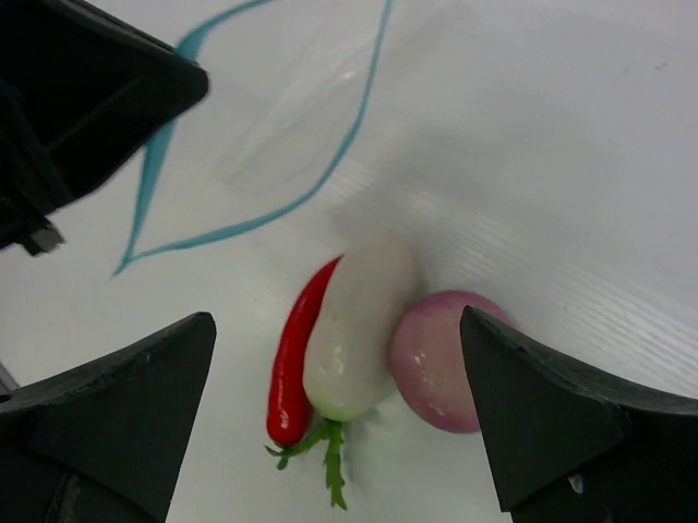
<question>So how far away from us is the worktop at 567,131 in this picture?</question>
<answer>about 10.4 in</answer>
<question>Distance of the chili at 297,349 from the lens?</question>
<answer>about 12.0 in</answer>
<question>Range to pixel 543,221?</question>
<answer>about 10.5 in</answer>
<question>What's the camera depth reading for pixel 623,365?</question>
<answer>about 9.6 in</answer>
